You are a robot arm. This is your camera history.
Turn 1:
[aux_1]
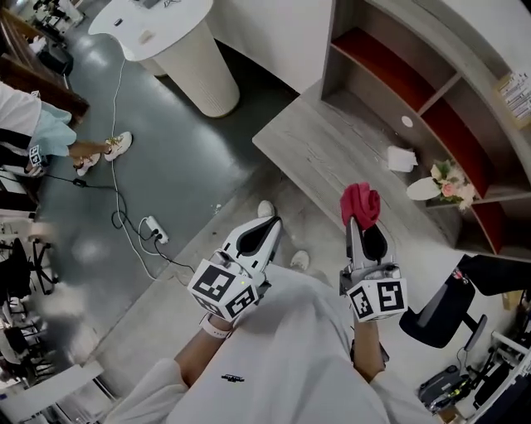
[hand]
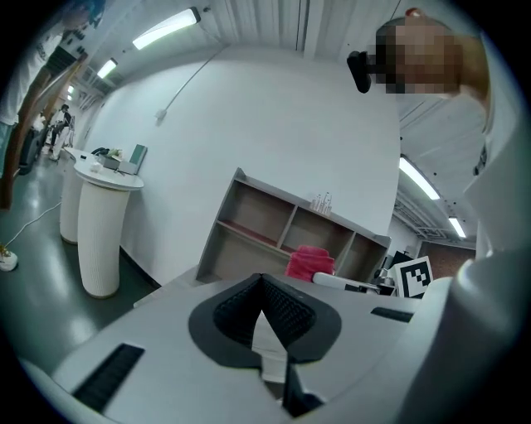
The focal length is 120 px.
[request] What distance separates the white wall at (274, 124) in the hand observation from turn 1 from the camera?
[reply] The white wall at (274, 124) in the hand observation from turn 1 sits about 70cm away.
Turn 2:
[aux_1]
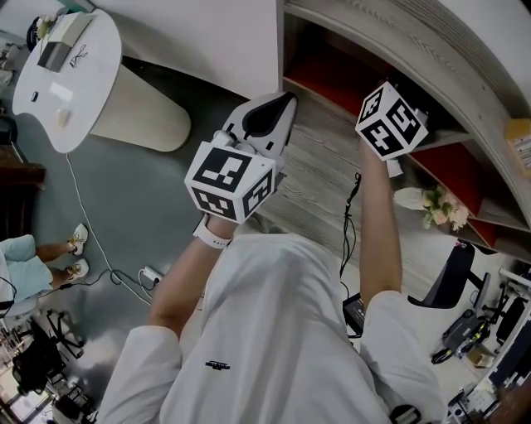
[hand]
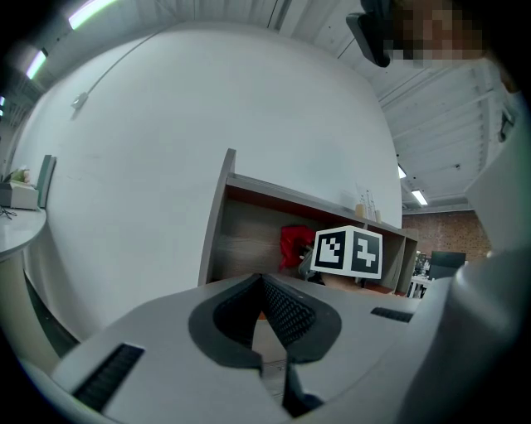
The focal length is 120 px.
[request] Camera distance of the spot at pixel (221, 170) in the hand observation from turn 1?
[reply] Somewhere near 70cm.
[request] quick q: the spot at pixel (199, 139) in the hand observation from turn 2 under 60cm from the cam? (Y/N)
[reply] Y.
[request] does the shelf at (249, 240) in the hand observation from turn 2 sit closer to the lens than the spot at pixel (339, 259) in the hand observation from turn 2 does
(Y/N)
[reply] N.
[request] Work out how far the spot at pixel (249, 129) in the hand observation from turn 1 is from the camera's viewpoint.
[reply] Looks like 71cm.
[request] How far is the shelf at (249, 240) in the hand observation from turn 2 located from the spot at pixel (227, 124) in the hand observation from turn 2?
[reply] About 34cm, straight-line.
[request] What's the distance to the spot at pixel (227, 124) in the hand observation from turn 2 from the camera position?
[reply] Depth: 31cm.
